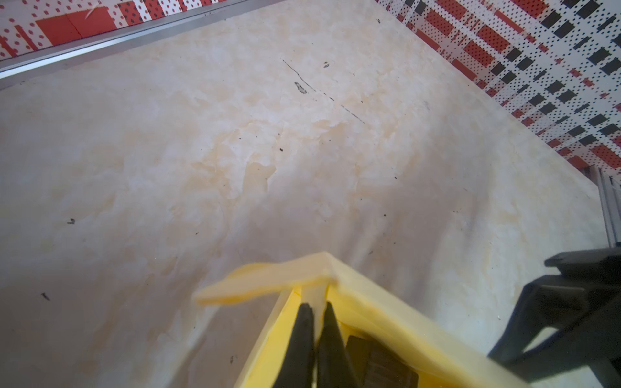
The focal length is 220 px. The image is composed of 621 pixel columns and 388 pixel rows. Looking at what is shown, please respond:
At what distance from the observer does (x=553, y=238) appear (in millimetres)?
344

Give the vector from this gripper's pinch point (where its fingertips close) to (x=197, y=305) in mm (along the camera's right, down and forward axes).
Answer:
(-89, 30, 72)

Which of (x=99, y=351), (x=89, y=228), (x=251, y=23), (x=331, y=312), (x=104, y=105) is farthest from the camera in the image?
(x=251, y=23)

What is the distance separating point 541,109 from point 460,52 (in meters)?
0.22

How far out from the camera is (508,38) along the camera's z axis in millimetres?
470

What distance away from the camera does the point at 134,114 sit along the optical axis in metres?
0.21

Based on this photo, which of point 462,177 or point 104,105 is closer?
point 104,105

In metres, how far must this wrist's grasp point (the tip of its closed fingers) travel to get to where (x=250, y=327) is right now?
0.10

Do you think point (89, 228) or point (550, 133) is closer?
point (89, 228)

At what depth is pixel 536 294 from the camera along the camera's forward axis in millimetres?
145

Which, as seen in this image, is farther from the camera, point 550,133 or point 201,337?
point 550,133

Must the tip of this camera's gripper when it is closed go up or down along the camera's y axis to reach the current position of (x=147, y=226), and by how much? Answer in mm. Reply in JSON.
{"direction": "up", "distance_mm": 24}

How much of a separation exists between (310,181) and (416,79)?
1.053 feet

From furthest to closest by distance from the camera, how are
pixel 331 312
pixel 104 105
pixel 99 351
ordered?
1. pixel 104 105
2. pixel 99 351
3. pixel 331 312

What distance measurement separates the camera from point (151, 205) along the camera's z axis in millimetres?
184

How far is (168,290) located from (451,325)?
0.26 m

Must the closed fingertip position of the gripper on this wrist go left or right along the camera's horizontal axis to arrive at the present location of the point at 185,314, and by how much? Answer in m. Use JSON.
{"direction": "left", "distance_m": 0.095}

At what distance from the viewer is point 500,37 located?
47.5 cm

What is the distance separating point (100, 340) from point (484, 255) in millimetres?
384

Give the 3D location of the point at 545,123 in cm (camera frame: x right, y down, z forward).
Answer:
(54.6, -15.1, 51.8)

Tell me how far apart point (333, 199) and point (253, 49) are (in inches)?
9.04

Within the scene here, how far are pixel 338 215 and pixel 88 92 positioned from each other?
26.7 cm

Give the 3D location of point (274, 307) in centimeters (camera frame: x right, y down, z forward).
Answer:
(-3.3, 9.0, 18.1)

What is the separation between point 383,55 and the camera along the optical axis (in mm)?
415

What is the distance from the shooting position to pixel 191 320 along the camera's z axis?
0.528 ft

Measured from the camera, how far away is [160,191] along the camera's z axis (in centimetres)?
19.1

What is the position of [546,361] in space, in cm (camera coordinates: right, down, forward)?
(11.6, 8.0, 11.0)
